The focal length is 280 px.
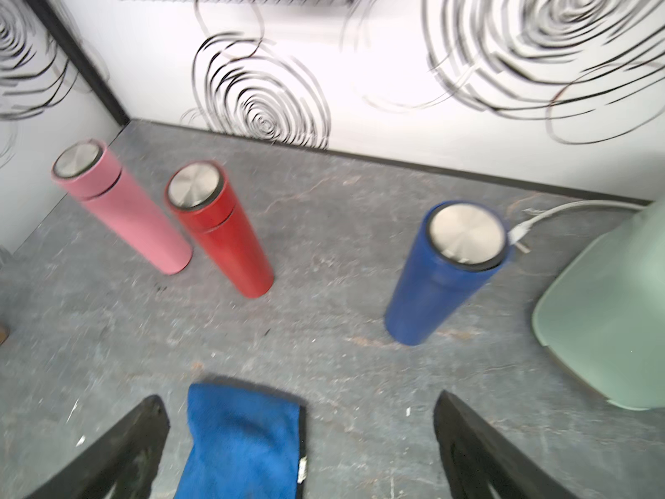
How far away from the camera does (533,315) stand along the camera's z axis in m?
0.40

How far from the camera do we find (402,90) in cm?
48.1

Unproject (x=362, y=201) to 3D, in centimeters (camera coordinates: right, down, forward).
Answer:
(5.1, -8.3, 52.1)

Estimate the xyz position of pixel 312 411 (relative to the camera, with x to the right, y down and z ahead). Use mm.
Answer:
(-28, 196, 363)

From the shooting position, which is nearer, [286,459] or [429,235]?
[429,235]

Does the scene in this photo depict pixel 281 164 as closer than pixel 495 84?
No

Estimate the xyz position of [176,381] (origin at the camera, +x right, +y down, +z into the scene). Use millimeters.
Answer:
(-227, 177, 380)

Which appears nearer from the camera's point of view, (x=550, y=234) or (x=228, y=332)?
(x=228, y=332)

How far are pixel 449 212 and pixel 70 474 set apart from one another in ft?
0.80

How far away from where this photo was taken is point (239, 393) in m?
0.35

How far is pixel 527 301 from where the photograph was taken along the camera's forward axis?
428mm

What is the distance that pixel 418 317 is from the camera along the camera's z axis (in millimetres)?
307

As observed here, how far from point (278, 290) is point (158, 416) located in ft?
1.19

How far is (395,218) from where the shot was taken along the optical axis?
1.645 ft

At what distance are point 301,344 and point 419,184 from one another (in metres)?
0.34

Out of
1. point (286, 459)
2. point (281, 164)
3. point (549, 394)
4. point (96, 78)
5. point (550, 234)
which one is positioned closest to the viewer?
point (286, 459)

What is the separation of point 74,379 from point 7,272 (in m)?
0.29

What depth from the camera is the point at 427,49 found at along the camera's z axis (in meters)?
0.42

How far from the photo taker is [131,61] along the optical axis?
0.57 m

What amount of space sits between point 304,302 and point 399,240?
0.18 metres

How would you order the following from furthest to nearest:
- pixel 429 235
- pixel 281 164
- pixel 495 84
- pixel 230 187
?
1. pixel 281 164
2. pixel 495 84
3. pixel 230 187
4. pixel 429 235

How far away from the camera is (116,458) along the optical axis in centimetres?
6.2

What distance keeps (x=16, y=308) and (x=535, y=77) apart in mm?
902
